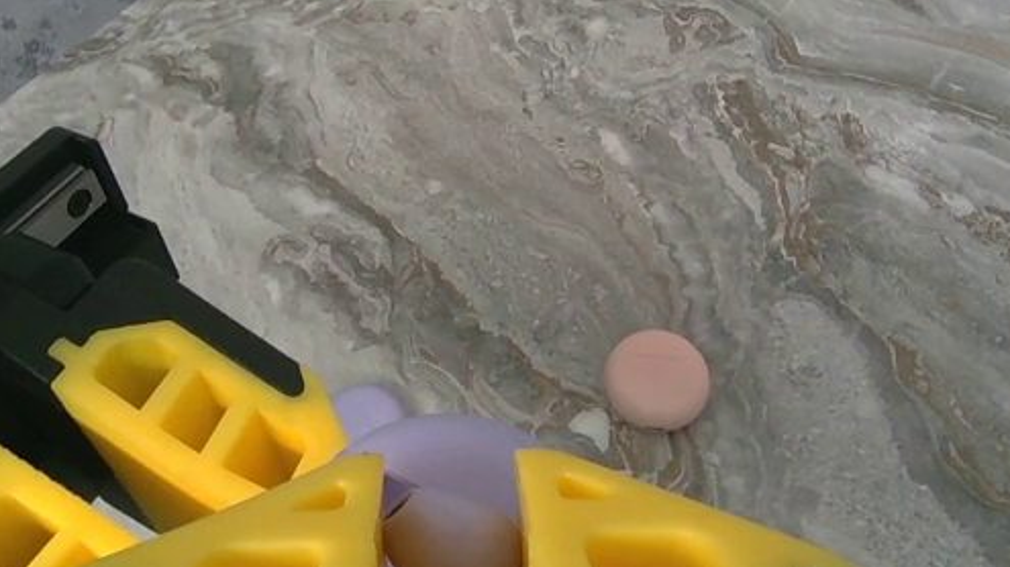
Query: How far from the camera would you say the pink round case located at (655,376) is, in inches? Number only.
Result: 14.9
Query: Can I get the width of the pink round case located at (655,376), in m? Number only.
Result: 0.048
